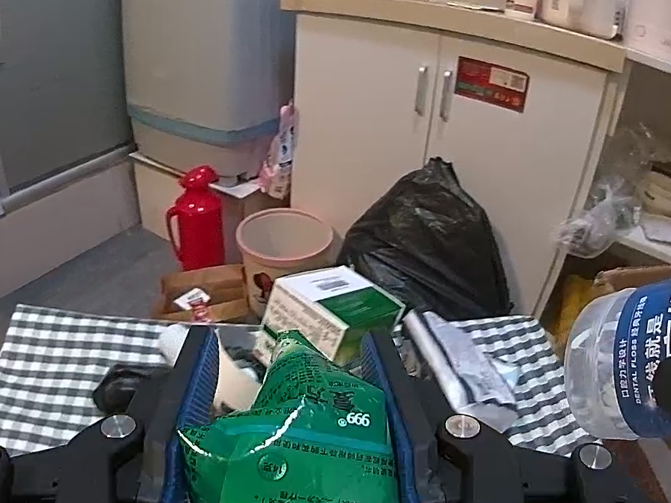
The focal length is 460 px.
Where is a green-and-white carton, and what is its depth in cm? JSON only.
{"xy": [332, 306], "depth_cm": 34.5}
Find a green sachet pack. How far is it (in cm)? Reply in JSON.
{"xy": [295, 478], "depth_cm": 7.3}
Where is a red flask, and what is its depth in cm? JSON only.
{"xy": [199, 208], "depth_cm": 110.4}
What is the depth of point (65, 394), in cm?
36.2
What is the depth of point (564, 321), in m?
0.96
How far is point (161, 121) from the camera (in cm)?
123.7
